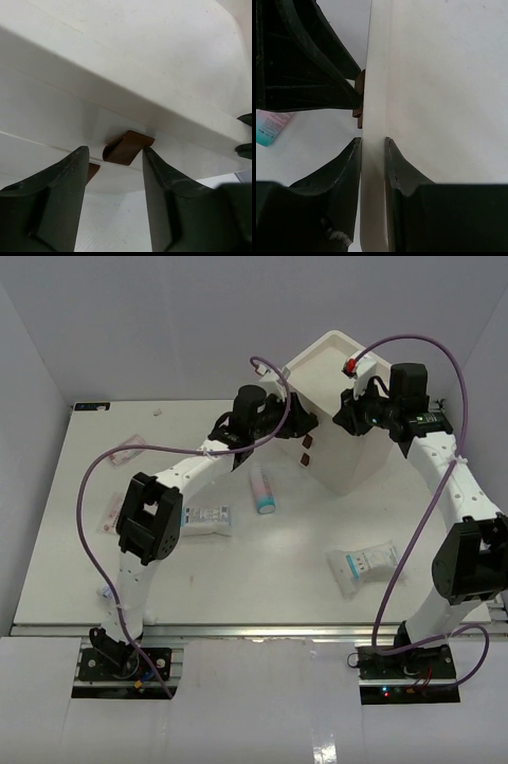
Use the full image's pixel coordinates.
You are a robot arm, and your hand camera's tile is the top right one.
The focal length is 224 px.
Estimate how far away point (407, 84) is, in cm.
16.3
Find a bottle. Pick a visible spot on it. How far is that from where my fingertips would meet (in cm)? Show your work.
Where the fingertips would meet: at (373, 143), depth: about 14.9 cm
Bottle: at (266, 127), depth: about 34.2 cm
Ahead = object depth - fingertip depth = 34.2 - 14.9 = 19.3 cm
Right of the fingertips: about -17.4 cm
Down from the fingertips: about -0.3 cm
Straight-line distance = sqrt(ahead^2 + right^2 + down^2) = sqrt(19.3^2 + (-17.4)^2 + (-0.3)^2) = 26.0 cm
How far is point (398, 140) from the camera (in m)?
0.155
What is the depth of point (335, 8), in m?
0.444
